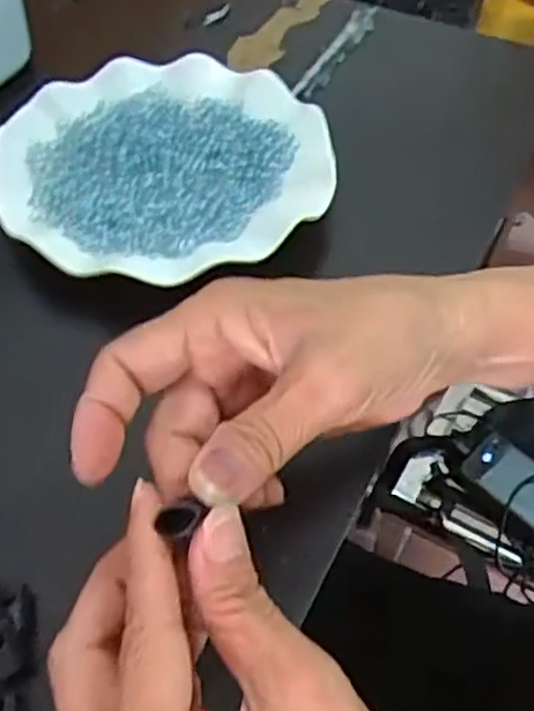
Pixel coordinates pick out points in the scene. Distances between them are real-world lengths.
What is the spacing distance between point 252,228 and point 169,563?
21.3cm

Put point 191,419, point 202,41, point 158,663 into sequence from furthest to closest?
point 202,41, point 191,419, point 158,663

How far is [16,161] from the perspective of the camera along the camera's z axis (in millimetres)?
405

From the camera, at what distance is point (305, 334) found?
24.3cm

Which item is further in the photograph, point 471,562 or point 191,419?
point 471,562

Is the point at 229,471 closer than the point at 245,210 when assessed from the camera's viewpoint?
Yes

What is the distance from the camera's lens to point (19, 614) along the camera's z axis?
271 mm

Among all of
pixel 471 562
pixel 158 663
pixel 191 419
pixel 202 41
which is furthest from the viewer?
pixel 471 562

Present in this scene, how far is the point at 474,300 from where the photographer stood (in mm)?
266

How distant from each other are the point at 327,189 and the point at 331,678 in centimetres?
26.1

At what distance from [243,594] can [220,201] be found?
236 millimetres

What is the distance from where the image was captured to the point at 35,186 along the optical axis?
0.40 m

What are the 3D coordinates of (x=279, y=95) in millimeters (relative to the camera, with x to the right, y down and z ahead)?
(7, -155, 438)

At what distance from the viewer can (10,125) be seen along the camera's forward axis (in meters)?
0.42

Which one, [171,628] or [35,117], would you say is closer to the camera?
[171,628]

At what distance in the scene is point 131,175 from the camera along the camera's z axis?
41.0 centimetres

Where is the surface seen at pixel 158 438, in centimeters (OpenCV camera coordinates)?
(-3.7, 2.9, 25.4)

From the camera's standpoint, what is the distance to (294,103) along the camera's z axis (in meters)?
0.43

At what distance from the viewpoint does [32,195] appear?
1.292ft

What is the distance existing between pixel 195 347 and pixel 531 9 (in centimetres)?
93.6

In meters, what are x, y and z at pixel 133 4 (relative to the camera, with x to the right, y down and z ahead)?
(-0.102, -0.270, 0.567)

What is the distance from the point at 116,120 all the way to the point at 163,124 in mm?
28

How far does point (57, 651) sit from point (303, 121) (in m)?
0.31
